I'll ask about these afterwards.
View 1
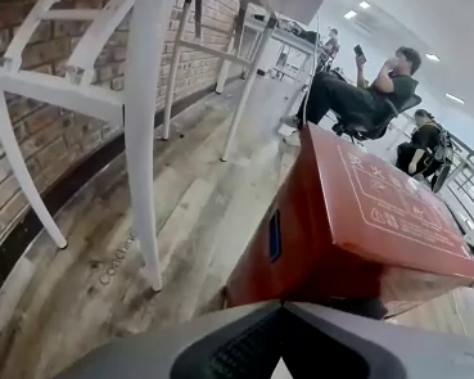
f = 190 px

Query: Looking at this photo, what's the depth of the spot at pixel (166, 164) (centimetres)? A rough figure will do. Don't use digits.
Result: Ninety-three centimetres
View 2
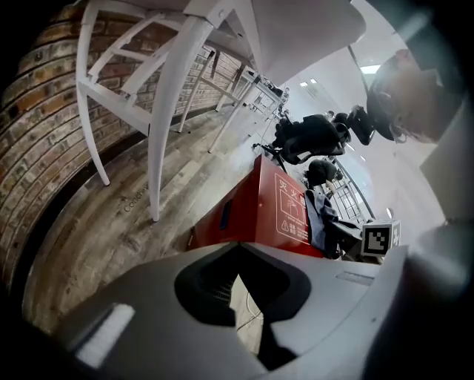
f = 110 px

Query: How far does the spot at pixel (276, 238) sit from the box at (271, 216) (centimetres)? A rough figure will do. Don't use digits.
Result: Three centimetres
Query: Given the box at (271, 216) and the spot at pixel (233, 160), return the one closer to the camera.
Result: The box at (271, 216)
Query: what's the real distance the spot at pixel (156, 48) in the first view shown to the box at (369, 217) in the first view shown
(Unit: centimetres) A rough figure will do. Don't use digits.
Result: Twenty-four centimetres
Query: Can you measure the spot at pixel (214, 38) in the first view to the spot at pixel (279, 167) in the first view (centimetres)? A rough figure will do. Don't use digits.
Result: One hundred thirteen centimetres
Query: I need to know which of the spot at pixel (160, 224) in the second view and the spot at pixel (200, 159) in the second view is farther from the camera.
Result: The spot at pixel (200, 159) in the second view
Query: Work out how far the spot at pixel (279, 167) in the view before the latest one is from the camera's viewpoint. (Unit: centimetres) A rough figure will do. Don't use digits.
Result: One hundred twenty centimetres
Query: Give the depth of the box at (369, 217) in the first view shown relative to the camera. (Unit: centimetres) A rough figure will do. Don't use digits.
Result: Fifteen centimetres
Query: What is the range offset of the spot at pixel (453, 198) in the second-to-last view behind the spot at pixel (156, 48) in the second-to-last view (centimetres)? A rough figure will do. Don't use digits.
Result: One hundred eighty-six centimetres
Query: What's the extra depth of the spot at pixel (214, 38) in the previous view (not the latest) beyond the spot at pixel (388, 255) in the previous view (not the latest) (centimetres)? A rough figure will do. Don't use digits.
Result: One hundred twenty-one centimetres
